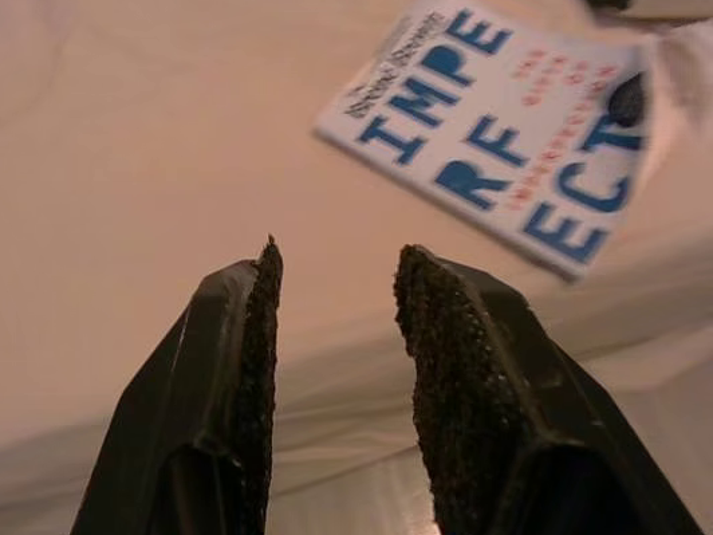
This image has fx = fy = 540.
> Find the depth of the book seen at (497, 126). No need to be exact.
37 cm
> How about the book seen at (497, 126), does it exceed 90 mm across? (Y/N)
Y
